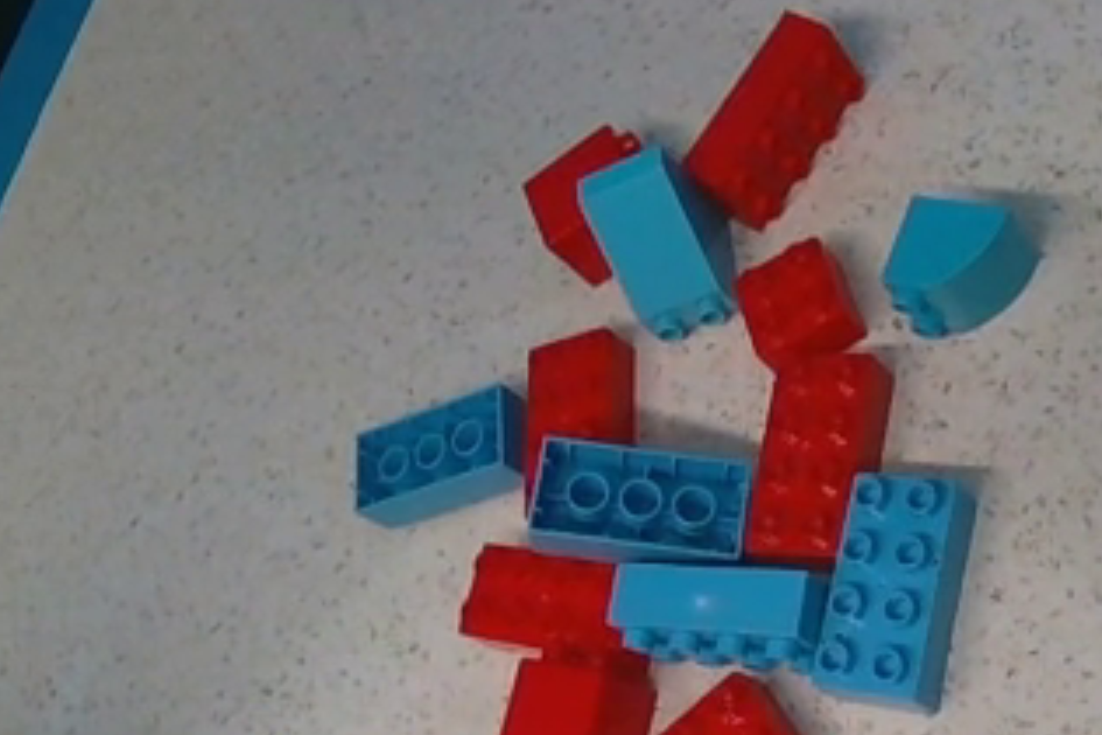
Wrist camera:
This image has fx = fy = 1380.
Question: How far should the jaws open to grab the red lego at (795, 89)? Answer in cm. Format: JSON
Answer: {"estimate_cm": 3.5}

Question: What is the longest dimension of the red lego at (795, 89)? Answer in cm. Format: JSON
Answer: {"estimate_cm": 6.5}

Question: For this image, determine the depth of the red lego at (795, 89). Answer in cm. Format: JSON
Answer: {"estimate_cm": 44.3}

